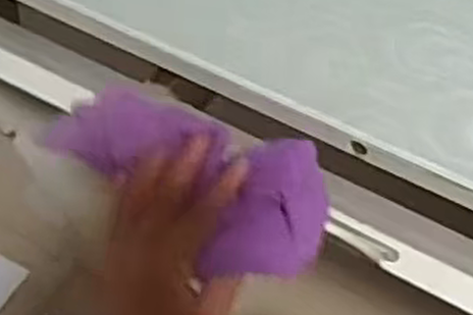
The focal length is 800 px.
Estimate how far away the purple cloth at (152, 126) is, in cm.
45.0
